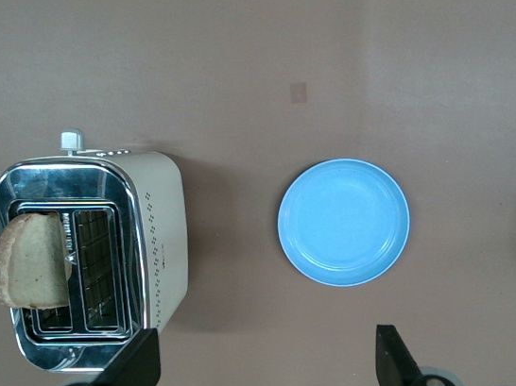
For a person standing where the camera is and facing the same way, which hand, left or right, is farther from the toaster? right
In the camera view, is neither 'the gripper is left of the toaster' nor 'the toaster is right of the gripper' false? no
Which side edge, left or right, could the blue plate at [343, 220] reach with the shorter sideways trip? right
